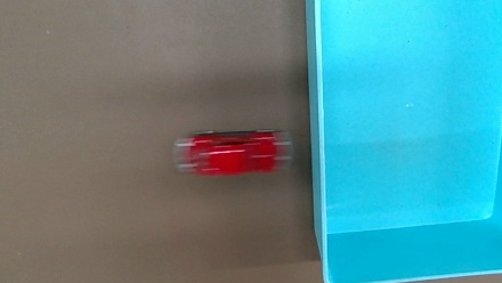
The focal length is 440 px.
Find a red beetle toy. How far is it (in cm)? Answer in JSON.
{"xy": [232, 153], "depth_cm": 46.8}
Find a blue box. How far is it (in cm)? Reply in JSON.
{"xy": [315, 120], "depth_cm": 43.8}
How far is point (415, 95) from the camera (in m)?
0.492
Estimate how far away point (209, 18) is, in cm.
46.1
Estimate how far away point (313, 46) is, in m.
0.405
